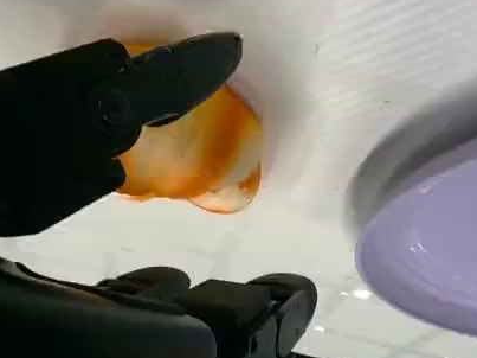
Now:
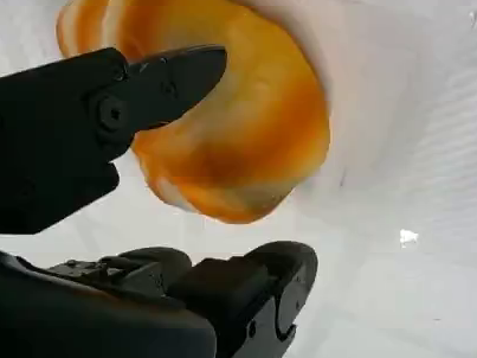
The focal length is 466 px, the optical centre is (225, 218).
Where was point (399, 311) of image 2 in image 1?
[280, 256]
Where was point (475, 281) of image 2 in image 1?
[334, 232]
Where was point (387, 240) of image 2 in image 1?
[265, 204]
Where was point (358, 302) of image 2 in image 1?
[247, 252]
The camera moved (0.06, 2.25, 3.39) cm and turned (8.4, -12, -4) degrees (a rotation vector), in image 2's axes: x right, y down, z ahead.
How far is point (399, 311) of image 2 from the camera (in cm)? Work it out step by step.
Match in image 1: (280, 256)
Lens distortion: small
Without the rotation = (280, 256) rotated by (-8.4, 12, 4) degrees = (380, 338)
Parallax in y = 338 − 311 = 27 px
Pixels from centre = 338 − 218 = 120 px
Depth = (focal length × move down − pixels from centre × move ahead) / parallax = (466 × 2.25 − 120 × 3.39) / 27 = (1048.5 − 406.8) / 27 = 641.7 / 27 = 23.8 cm
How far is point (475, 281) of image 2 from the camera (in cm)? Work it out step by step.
Match in image 1: (334, 232)
Lens distortion: small
Without the rotation = (334, 232) rotated by (-8.4, 12, 4) degrees = (443, 317)
Parallax in y = 317 − 281 = 36 px
Pixels from centre = 317 − 218 = 99 px
Depth = (focal length × move down − pixels from centre × move ahead) / parallax = (466 × 2.25 − 99 × 3.39) / 36 = (1048.5 − 335.61) / 36 = 712.89 / 36 = 19.8 cm
